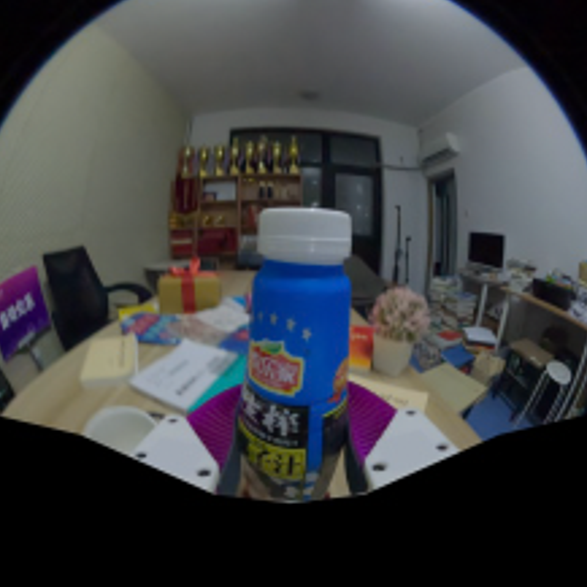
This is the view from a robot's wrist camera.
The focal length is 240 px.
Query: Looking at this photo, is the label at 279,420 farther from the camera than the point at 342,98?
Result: no
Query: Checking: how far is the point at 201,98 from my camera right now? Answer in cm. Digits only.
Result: 218
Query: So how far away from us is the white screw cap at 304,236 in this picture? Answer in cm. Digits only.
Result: 8
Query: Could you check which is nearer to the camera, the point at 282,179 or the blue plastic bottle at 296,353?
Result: blue plastic bottle at 296,353
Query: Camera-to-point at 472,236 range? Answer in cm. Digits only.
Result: 214
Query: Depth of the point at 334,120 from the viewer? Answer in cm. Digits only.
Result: 288
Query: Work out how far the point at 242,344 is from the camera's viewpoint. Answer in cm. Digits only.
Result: 51
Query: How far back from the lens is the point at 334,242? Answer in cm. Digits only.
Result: 8
